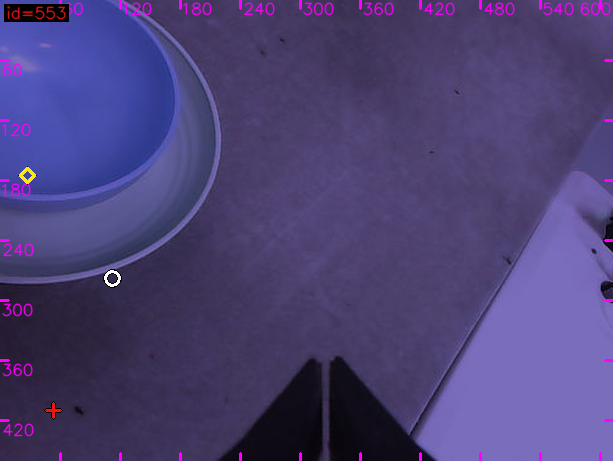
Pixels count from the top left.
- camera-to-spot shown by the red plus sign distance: 27.6 centimeters
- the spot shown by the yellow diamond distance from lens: 29.5 centimeters
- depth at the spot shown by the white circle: 31.4 centimeters
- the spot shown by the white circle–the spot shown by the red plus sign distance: 7.4 centimeters
